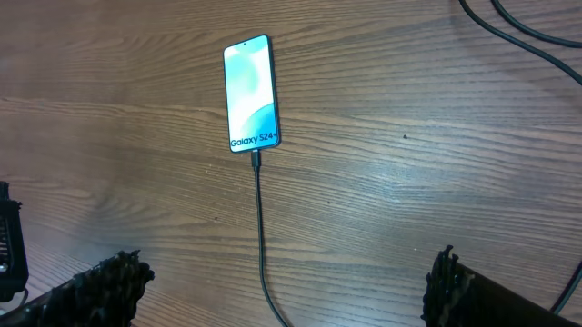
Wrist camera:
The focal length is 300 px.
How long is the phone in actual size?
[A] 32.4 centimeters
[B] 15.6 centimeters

B

